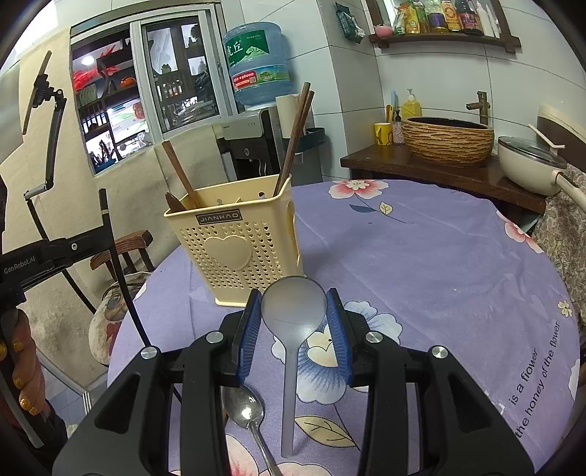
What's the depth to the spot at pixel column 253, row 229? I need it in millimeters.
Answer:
218 millimetres
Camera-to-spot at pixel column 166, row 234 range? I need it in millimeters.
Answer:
944 millimetres
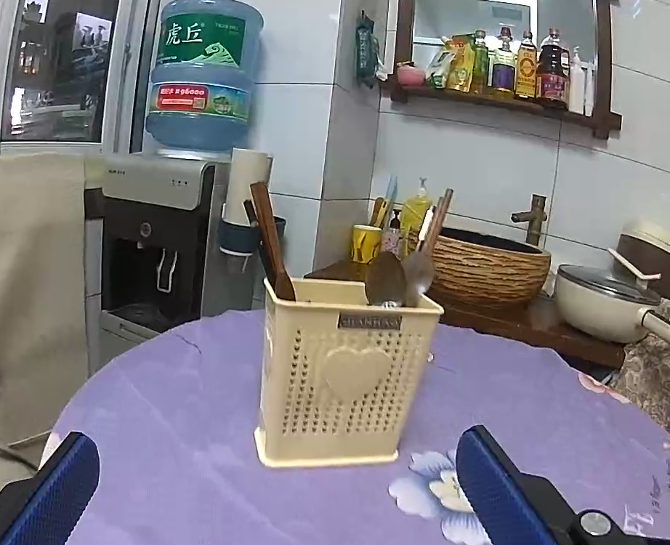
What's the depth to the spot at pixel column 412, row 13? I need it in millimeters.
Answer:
1292 millimetres
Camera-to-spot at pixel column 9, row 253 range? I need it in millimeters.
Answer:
789 millimetres
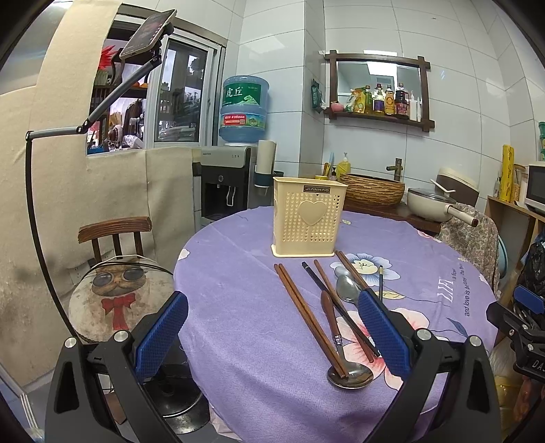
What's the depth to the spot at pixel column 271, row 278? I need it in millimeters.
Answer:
348 millimetres
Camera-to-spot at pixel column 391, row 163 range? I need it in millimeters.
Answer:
1217 millimetres
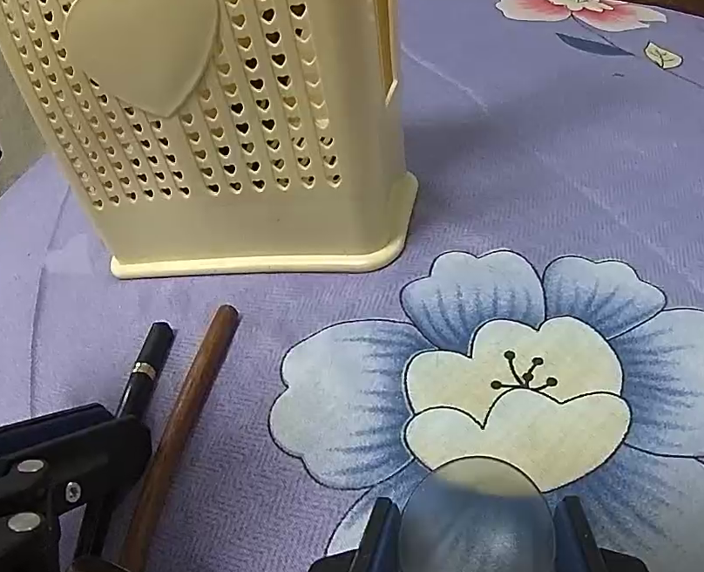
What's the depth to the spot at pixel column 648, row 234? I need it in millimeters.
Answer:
180 millimetres
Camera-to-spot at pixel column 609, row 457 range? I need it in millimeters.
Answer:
122 millimetres
